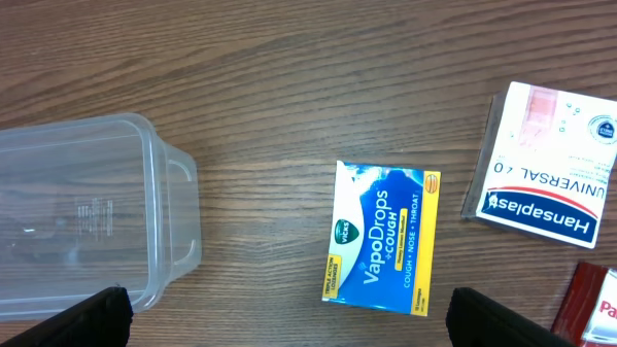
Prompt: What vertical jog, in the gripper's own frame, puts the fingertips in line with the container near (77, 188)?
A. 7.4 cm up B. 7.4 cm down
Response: B.

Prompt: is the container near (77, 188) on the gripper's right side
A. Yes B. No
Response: B.

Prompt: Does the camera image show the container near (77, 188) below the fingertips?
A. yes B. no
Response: B.

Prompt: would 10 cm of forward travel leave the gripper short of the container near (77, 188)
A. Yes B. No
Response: A.

